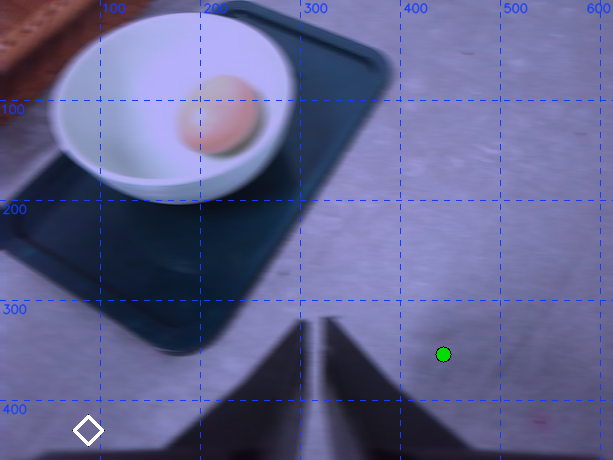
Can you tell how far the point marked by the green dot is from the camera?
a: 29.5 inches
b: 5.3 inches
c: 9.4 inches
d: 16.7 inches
c
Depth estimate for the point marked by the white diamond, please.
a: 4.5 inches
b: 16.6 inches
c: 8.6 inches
c
